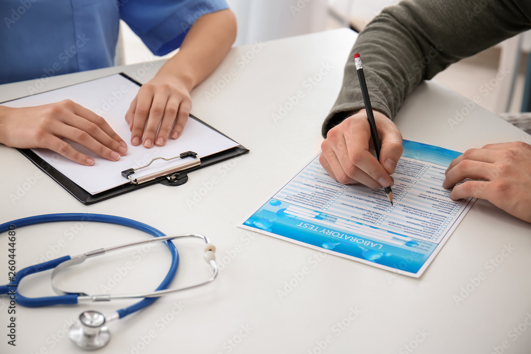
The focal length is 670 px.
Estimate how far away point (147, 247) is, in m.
0.701
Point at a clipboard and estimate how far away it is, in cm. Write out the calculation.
Location: (134, 183)
Opposite edges: (44, 172), (248, 151)
Span in pixels = sqrt((248 - 44)^2 + (172 - 151)^2) = 205 px
True span: about 24.5 cm
Distance = focal length * true span / span in pixels = 670 * 24.5 / 205 = 80.1 cm
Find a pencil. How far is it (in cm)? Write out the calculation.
Location: (370, 116)
Opposite edges: (356, 53), (391, 204)
Span in pixels = sqrt((391 - 356)^2 + (204 - 53)^2) = 155 px
True span: about 18.6 cm
Distance = focal length * true span / span in pixels = 670 * 18.6 / 155 = 80.4 cm
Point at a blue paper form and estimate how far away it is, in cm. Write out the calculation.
Location: (369, 213)
Opposite edges: (242, 224), (470, 207)
Span in pixels = sqrt((470 - 242)^2 + (224 - 207)^2) = 229 px
True span: about 25.8 cm
Distance = focal length * true span / span in pixels = 670 * 25.8 / 229 = 75.5 cm
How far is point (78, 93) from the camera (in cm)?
96.2
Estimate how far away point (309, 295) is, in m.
0.655
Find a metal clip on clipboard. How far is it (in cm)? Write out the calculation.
Location: (166, 171)
Opposite edges: (126, 178), (200, 163)
Span in pixels = sqrt((200 - 126)^2 + (178 - 163)^2) = 76 px
True span: about 9.1 cm
Distance = focal length * true span / span in pixels = 670 * 9.1 / 76 = 80.2 cm
